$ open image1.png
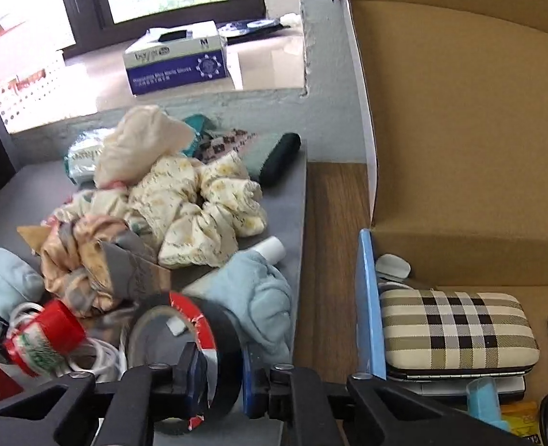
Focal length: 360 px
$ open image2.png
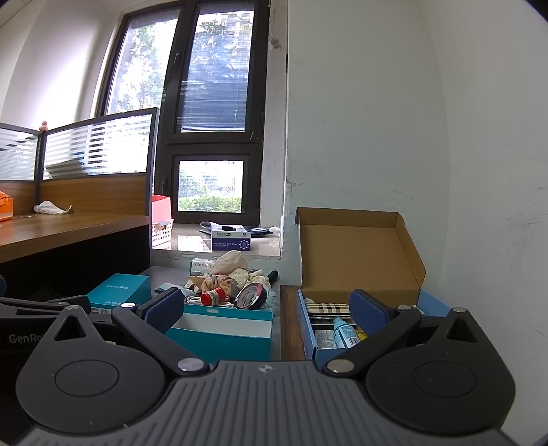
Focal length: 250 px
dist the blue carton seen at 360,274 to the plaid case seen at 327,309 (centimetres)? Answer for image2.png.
17

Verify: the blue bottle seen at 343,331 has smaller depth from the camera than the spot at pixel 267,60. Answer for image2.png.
Yes

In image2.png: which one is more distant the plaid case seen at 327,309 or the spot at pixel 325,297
spot at pixel 325,297

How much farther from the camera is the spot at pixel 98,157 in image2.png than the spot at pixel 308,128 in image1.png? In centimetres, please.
32

